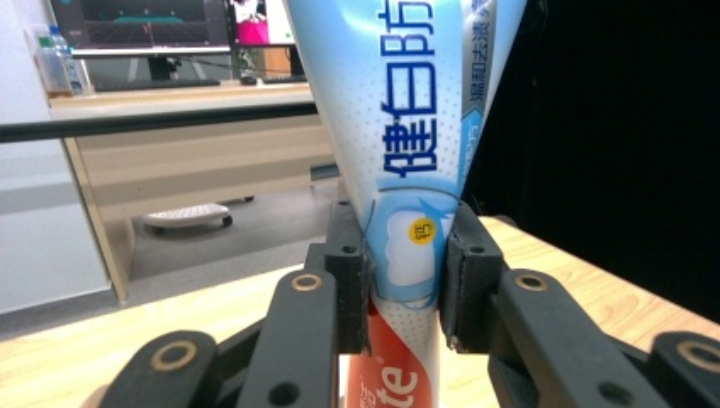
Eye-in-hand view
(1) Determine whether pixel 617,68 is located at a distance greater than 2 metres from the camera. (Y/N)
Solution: N
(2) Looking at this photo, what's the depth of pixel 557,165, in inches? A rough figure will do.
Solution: 44 inches
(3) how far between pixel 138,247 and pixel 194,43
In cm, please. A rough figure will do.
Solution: 99 centimetres
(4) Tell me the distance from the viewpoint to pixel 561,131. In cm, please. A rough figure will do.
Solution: 109 centimetres
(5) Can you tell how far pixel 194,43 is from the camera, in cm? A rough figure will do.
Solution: 156 centimetres
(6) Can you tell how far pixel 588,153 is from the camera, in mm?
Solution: 1010 millimetres
